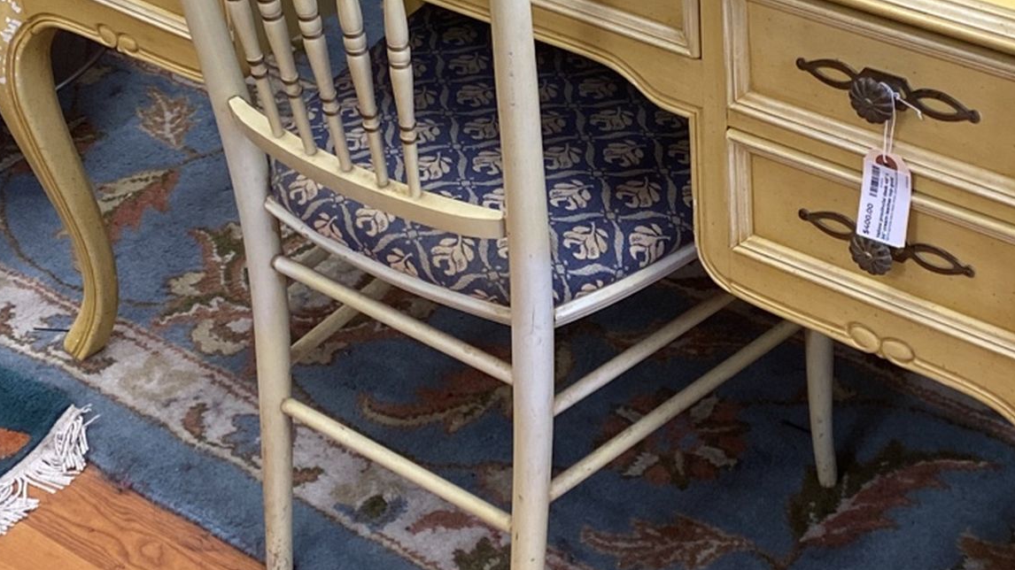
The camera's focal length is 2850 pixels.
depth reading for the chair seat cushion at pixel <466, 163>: 2.5m
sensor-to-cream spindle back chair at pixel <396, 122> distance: 2.6m
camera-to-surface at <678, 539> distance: 2.8m
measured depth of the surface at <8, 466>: 3.0m
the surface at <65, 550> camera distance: 2.9m
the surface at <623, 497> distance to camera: 2.9m
